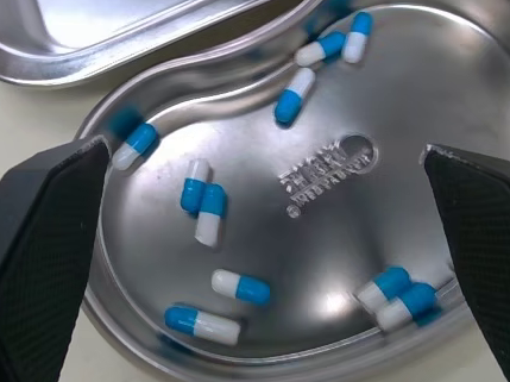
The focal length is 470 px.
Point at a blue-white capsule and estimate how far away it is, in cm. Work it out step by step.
Location: (244, 287)
Opposite edges: (212, 279), (269, 294)
Size in the image = sqrt((269 - 212)^2 + (294 - 279)^2) = 59 px
Physical size: about 2.0 cm
Distance = focal length * physical size / size in the image = 470 * 2.0 / 59 = 15.9 cm
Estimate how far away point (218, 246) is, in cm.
16.0
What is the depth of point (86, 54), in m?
0.168
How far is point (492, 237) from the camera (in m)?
0.078
